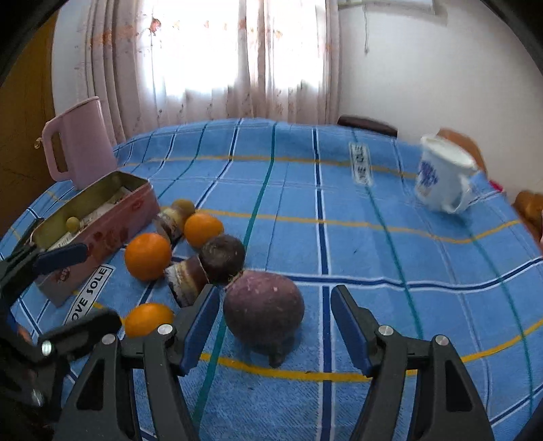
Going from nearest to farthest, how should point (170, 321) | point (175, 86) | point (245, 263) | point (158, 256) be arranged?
point (170, 321) → point (158, 256) → point (245, 263) → point (175, 86)

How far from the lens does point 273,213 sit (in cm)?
24.0

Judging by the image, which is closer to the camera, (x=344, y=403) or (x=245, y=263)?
(x=344, y=403)

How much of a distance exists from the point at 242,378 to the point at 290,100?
1.895m

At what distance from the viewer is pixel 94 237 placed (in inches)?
6.49

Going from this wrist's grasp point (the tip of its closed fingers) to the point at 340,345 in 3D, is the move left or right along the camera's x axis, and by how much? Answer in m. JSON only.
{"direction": "right", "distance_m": 0.045}

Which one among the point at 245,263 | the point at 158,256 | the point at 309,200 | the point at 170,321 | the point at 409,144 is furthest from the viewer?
the point at 409,144

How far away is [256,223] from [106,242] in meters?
0.179

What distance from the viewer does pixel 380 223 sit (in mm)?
222

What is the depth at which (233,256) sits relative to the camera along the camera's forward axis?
16.5 centimetres

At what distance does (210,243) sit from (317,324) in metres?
0.107

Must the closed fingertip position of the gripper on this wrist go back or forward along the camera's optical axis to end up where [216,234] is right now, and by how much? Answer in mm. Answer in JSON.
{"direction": "forward", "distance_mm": 56}

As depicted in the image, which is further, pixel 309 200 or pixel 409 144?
pixel 409 144

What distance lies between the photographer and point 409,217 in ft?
0.769

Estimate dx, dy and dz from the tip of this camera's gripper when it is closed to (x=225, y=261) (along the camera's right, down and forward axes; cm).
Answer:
(-3.9, -1.5, 3.2)

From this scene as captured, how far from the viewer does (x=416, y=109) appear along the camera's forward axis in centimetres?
151.9

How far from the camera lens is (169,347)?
0.065 meters

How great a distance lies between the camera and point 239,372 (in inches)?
4.40

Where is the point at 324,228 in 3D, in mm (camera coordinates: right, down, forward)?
(54, -6, 217)

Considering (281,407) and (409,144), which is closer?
(281,407)

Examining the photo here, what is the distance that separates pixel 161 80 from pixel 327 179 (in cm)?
108.9

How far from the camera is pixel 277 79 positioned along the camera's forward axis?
4.342 ft

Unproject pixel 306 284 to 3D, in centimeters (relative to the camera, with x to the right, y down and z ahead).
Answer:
(2.6, 4.1, 16.5)

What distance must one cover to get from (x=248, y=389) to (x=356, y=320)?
0.083m

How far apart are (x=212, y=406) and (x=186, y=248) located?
0.149 meters

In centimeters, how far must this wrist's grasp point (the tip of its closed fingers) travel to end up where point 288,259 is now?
5.9

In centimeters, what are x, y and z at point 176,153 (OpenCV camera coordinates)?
(-20.6, -17.1, 38.5)
